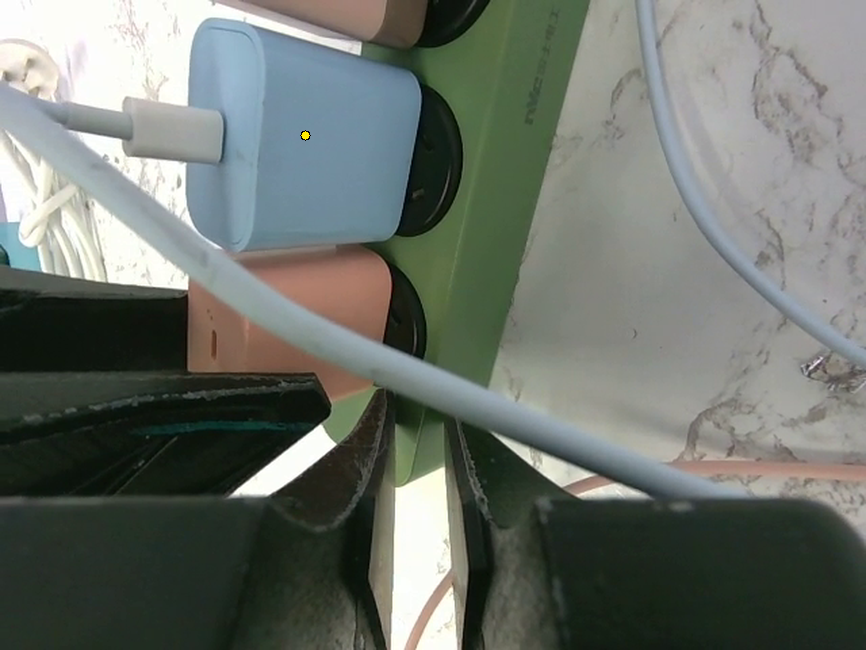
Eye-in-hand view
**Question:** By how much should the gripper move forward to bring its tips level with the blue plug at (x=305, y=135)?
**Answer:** 0.5 inches.

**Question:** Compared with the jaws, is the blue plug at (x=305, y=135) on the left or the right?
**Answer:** Left.

